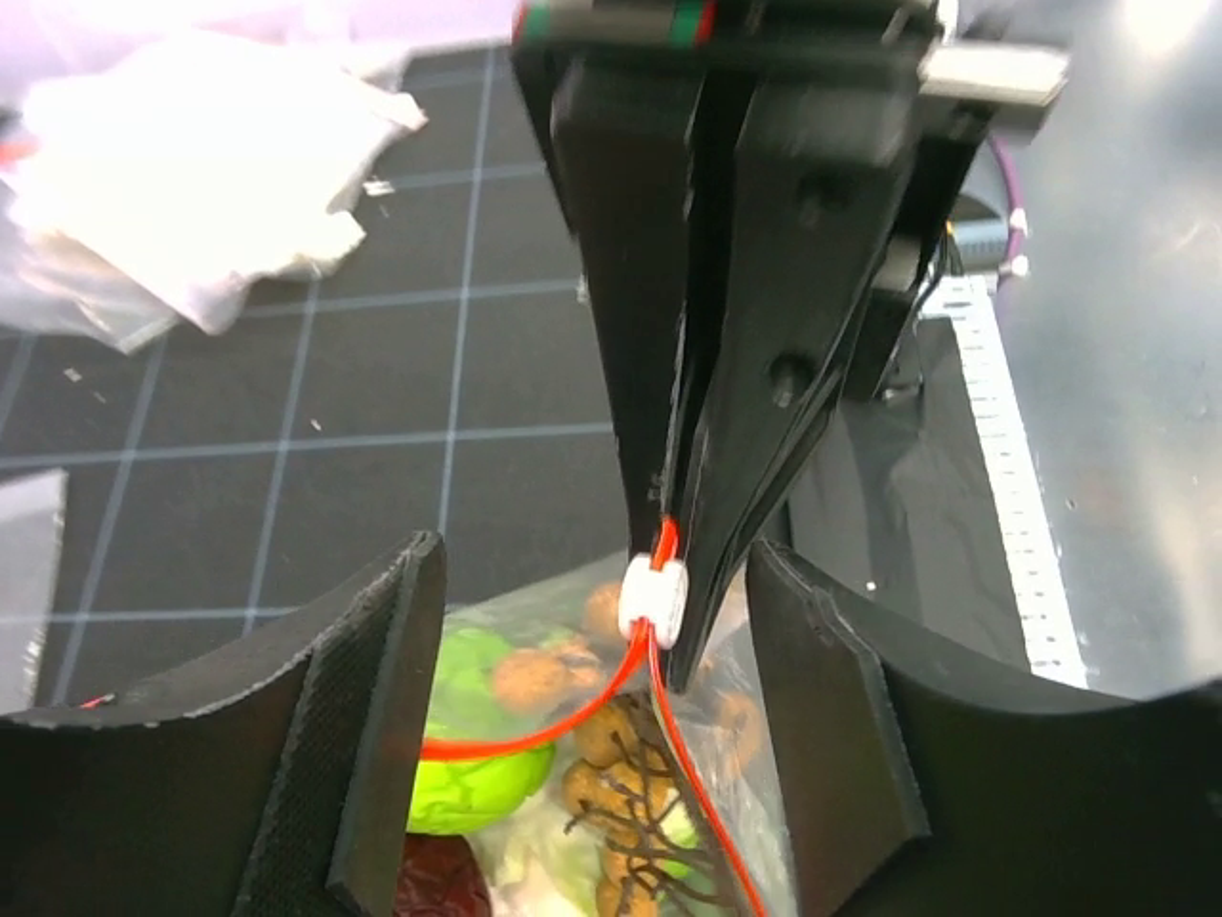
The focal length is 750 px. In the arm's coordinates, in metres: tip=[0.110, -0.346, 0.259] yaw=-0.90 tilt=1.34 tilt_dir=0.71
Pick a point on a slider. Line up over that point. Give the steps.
Slider: at (655, 597)
Where the gripper would land: (685, 716)
Error right in the picture ~ 0.012 m (as if seen from straight overhead; perspective puts the point's pixel left of the landing spot)
Error up in the picture ~ -0.009 m (as if seen from straight overhead; perspective puts the point's pixel above the landing spot)
Picture right, in the arm's axes = (cos(yaw), sin(yaw)) = (cos(-0.90), sin(-0.90)) = (0.622, -0.783)
Picture up, in the arm's axes = (-sin(yaw), cos(yaw)) = (0.783, 0.622)
Move = error right * picture right + error up * picture up = 0.012 * (0.622, -0.783) + (-0.009) * (0.783, 0.622) = (0.000, -0.015) m
Target = tip + move = (0.110, -0.346) + (0.000, -0.015) = (0.110, -0.361) m
Length of the move = sqrt(0.000**2 + (-0.015)**2) = 0.015 m
Lined up to begin with (within 0.02 m)? 0.015 < 0.02, so yes
